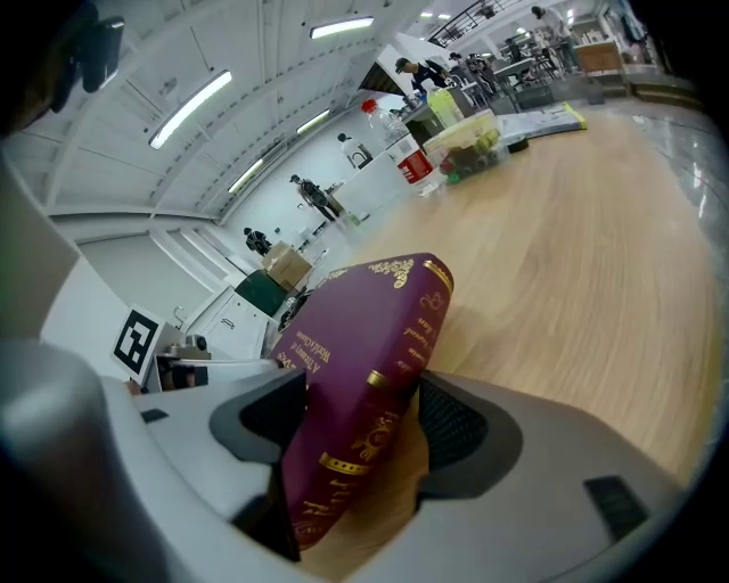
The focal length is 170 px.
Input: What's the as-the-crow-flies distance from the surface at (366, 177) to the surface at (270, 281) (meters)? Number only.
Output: 2.03
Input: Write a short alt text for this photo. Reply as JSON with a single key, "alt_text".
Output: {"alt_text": "A gripper's two jaws around a purple hardcover book with gold decoration on a wooden table, with bottles and people in a large bright room behind."}
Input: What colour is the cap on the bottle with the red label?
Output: Red
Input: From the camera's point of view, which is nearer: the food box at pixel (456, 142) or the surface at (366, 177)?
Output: food box at pixel (456, 142)
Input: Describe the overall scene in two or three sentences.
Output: A wide-angle view shows a gripper at a purple, gold-decorated book on a light wooden tabletop. Further along the table are bottles and a clear plastic container. Behind it is a large white room with strip lights on the ceiling and several people standing around.
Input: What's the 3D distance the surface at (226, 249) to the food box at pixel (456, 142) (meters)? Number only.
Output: 4.83
